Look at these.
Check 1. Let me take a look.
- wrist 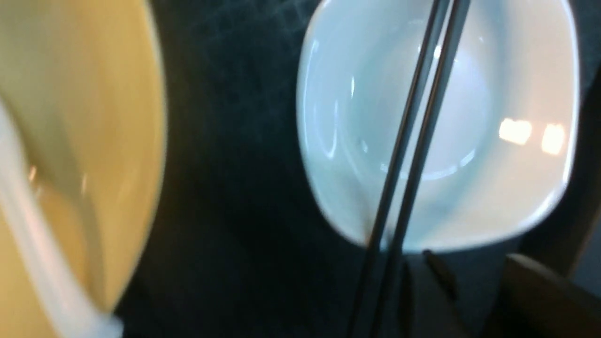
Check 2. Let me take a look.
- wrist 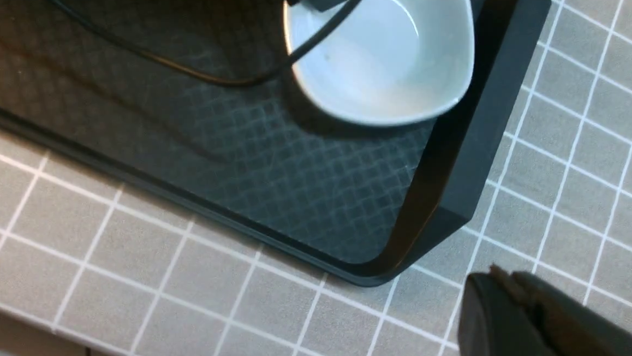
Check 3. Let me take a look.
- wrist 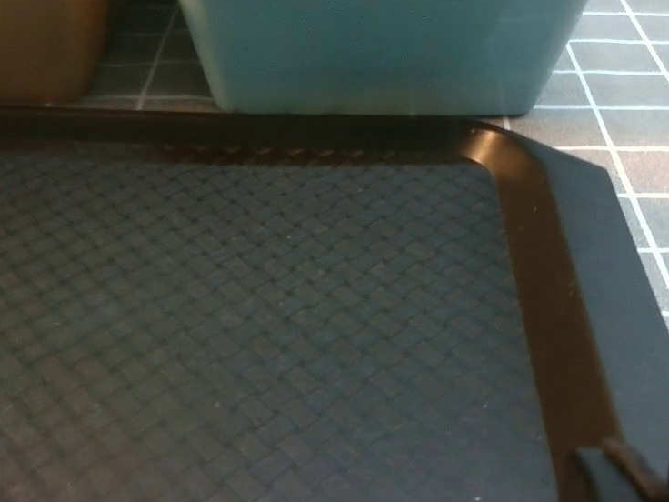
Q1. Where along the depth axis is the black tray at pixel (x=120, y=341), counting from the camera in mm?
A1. approximately 299 mm

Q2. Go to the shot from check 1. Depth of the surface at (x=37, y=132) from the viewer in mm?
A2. approximately 211 mm

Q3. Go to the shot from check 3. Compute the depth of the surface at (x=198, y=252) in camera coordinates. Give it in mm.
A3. approximately 337 mm

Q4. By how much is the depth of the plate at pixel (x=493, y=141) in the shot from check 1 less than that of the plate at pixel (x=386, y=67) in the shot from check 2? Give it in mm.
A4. 130 mm

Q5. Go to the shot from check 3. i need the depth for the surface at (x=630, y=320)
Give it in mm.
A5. approximately 272 mm

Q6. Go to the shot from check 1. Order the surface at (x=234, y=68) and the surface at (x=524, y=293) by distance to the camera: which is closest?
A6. the surface at (x=524, y=293)

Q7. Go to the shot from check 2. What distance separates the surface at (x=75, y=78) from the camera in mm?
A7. approximately 310 mm

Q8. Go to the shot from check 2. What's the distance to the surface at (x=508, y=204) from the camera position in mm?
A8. approximately 379 mm

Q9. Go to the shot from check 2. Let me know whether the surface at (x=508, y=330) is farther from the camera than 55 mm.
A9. yes

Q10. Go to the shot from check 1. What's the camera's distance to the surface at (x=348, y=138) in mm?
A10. approximately 224 mm

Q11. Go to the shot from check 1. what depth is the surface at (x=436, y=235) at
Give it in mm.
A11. approximately 218 mm

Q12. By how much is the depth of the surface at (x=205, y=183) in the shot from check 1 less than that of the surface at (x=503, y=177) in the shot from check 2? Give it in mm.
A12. 153 mm

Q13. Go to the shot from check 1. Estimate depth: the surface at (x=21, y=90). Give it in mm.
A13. approximately 208 mm

